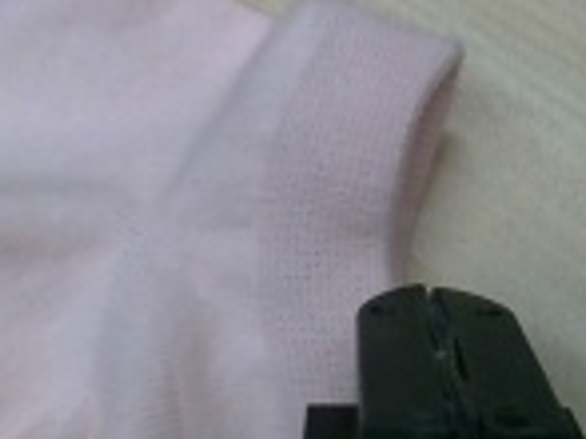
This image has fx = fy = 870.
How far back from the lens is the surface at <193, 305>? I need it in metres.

That's 0.120 metres.

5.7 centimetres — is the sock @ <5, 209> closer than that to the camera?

No.

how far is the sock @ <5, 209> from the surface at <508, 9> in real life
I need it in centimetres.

Estimated: 8.3 centimetres.

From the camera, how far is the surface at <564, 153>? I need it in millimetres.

I'd estimate 126 millimetres.

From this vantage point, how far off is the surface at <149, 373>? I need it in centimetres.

About 11.7 centimetres from the camera.

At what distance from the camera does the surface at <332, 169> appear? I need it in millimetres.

119 millimetres or so.

